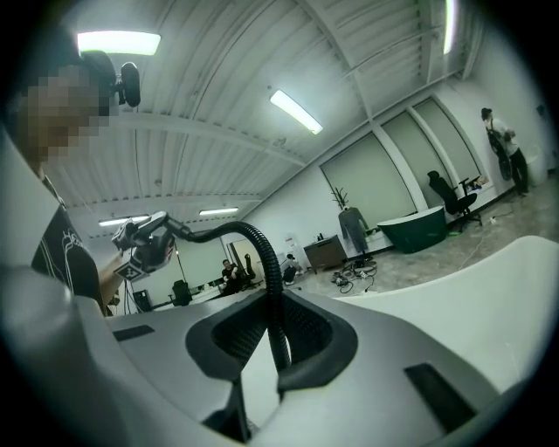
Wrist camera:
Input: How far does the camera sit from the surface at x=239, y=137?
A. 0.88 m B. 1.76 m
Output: B. 1.76 m
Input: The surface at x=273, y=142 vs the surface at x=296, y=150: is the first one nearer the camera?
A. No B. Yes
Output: B. Yes
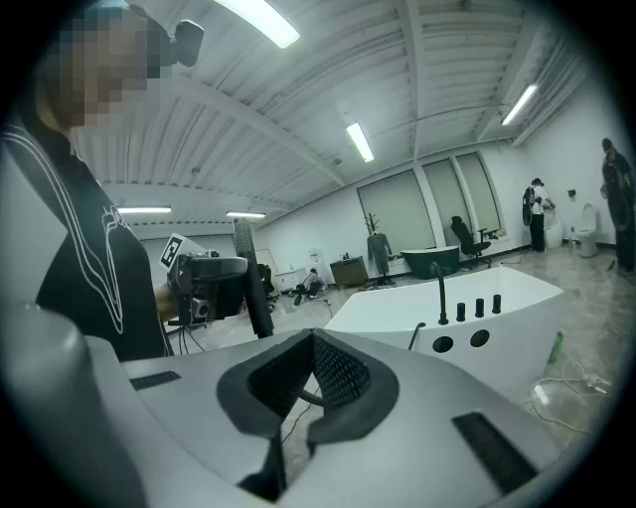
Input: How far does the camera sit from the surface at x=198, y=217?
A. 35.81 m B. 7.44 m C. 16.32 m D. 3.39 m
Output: D. 3.39 m
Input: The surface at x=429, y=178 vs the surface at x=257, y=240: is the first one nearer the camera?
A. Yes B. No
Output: A. Yes
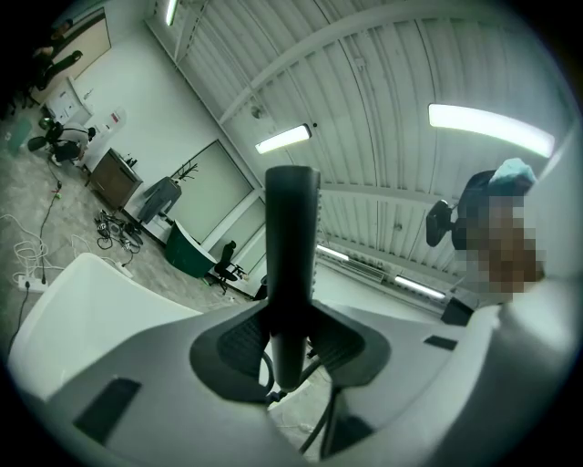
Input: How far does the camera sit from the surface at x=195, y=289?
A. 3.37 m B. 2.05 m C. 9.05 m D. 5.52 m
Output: B. 2.05 m
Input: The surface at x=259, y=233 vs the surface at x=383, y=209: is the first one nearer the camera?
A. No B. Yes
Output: A. No
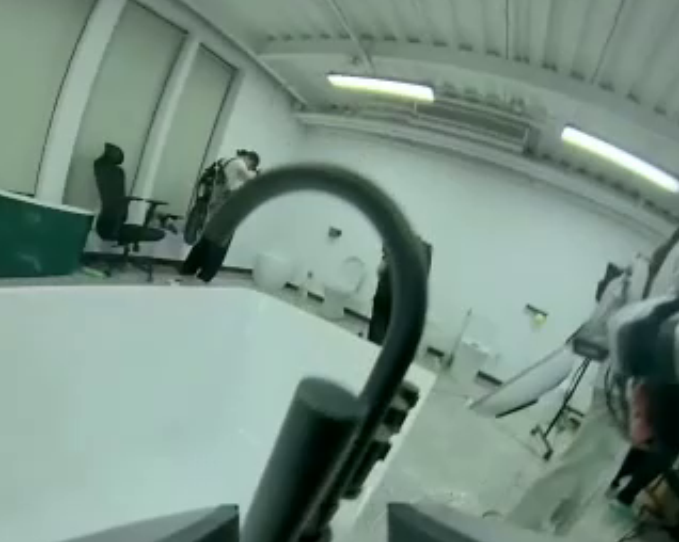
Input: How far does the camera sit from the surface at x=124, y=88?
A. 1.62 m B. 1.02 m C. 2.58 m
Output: C. 2.58 m
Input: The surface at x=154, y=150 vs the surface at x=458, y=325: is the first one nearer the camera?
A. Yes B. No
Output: A. Yes
